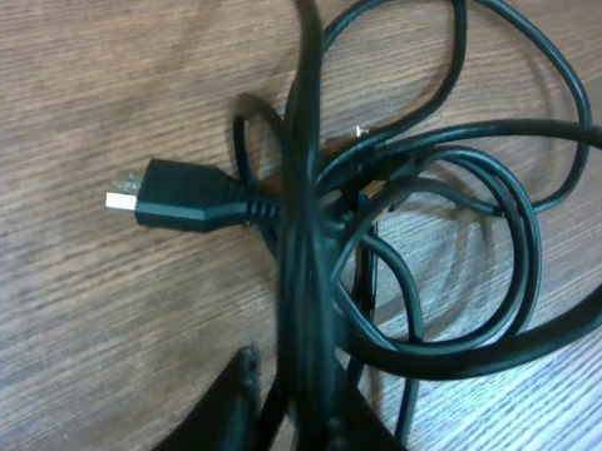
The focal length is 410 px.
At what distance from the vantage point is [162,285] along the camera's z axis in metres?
0.14

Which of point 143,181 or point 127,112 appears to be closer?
point 143,181

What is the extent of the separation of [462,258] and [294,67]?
11.5 centimetres

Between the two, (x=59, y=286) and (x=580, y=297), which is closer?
(x=59, y=286)

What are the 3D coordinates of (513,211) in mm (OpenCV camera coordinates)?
(96, -7, 185)

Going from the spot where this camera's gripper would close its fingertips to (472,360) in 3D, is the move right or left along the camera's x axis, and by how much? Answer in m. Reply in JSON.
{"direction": "right", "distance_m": 0.040}

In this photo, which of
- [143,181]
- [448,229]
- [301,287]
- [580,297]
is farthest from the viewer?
[580,297]

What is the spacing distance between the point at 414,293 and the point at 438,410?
57mm

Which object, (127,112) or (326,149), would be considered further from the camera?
(326,149)

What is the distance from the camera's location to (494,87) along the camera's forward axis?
0.693 feet

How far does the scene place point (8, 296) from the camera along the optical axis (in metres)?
0.12

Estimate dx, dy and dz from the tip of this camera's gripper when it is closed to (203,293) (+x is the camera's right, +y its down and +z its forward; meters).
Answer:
(-0.031, -0.010, 0.049)

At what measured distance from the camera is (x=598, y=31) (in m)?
0.25

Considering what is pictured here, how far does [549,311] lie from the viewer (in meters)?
0.21

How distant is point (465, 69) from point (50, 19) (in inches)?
7.14

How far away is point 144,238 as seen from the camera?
0.14 meters

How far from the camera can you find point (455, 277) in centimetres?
18.9

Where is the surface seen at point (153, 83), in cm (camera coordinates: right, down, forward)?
(-5.3, -5.1, 14.4)

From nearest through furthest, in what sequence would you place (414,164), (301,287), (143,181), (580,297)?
(301,287) < (143,181) < (414,164) < (580,297)

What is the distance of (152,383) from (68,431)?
28mm

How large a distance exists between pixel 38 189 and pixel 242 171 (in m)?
0.07

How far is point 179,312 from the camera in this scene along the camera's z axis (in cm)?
14.0

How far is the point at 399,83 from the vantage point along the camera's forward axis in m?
0.19

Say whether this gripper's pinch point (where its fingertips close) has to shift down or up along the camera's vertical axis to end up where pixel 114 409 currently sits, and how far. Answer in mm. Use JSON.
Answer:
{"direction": "down", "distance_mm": 26}

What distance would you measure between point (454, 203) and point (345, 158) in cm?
6.0

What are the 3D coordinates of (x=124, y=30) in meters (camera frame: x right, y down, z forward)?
(-0.063, -0.069, 0.142)

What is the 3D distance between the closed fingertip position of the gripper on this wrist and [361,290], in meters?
0.07
